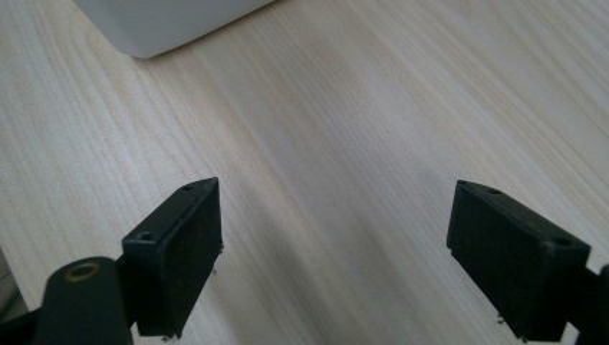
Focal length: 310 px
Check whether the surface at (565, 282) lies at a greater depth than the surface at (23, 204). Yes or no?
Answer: No.
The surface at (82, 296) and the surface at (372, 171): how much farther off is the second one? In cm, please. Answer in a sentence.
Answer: The surface at (372, 171) is 8 cm farther back.
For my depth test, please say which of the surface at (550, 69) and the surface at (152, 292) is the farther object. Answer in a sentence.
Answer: The surface at (550, 69) is the farther one.
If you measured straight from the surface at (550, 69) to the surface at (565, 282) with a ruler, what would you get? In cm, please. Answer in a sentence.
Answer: The distance is about 14 cm.
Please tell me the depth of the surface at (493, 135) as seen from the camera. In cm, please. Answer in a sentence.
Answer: Its depth is about 15 cm.
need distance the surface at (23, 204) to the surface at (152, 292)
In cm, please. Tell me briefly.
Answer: Roughly 10 cm.
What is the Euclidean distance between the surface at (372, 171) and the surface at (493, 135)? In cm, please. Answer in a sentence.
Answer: The distance is about 6 cm.
